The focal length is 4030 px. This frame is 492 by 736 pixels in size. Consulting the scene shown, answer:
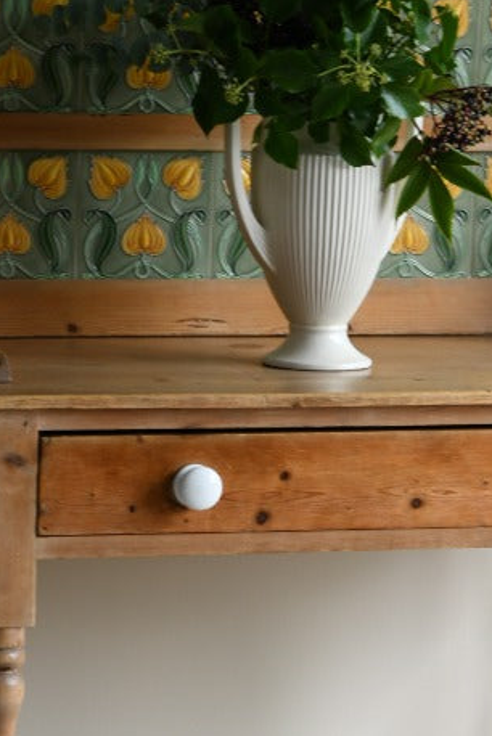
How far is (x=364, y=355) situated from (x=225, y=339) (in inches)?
15.1

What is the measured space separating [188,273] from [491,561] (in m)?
0.75

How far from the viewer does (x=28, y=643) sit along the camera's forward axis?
5.54 m

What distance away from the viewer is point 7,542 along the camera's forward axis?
14.5 ft

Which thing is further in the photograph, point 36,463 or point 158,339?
point 158,339

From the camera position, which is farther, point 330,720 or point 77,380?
point 330,720

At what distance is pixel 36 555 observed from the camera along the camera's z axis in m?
4.45

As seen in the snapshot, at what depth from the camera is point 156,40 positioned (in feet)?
16.8

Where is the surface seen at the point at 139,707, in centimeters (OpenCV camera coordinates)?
(-15, 47, 561)

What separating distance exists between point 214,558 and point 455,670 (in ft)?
1.33

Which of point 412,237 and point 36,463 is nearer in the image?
point 36,463

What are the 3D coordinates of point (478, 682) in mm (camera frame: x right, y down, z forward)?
(336, 454, 5808)

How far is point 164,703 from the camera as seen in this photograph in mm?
5628

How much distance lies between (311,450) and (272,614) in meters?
1.14

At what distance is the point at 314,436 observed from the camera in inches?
180

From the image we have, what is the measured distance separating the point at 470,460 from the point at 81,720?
1100mm

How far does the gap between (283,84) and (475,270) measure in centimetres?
89

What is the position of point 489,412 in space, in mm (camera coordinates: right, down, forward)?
(283, 51, 4673)

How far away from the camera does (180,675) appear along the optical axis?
5631 mm

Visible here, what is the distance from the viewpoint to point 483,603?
19.0ft

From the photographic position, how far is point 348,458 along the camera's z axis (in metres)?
4.60
